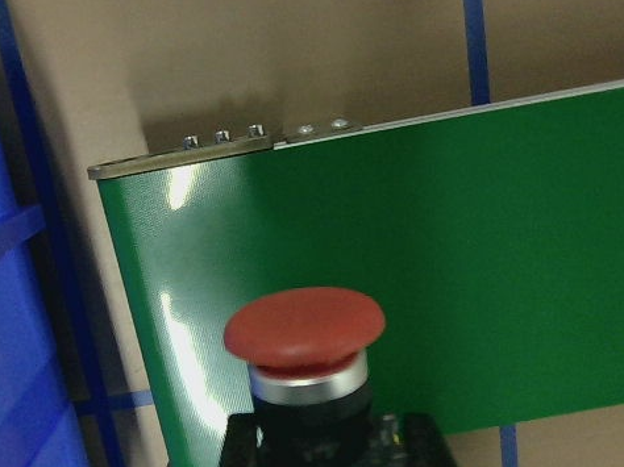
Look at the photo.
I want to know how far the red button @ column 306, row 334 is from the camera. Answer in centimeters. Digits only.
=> 14.7
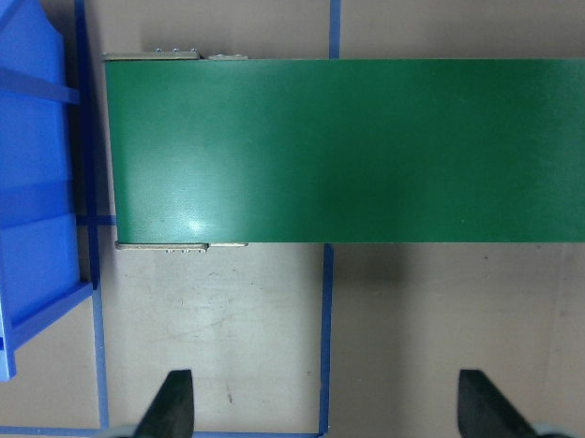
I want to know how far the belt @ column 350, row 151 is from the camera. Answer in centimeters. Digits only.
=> 35.7
